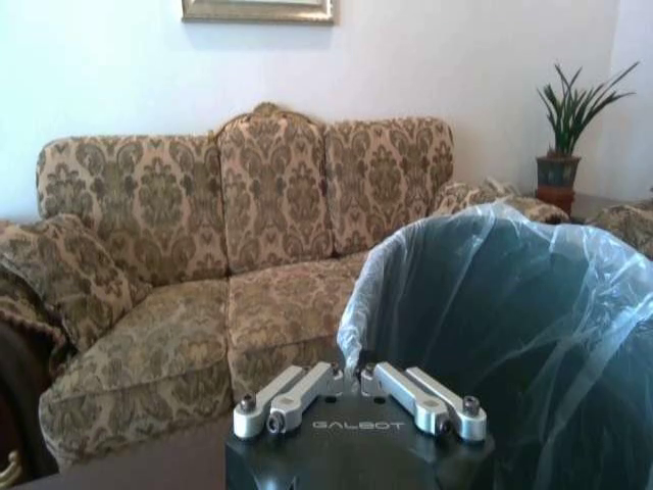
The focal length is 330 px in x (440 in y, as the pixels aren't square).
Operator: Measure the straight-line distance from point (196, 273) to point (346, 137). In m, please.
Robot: 0.90 metres
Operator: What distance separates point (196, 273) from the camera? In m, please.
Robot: 1.54 metres
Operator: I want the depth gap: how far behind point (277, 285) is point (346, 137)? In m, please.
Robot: 0.32 metres
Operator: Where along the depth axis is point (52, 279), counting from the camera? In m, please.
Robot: 1.07 metres
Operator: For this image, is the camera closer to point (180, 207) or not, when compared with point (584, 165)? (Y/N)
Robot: Y
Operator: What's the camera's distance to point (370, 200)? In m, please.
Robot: 1.74 metres
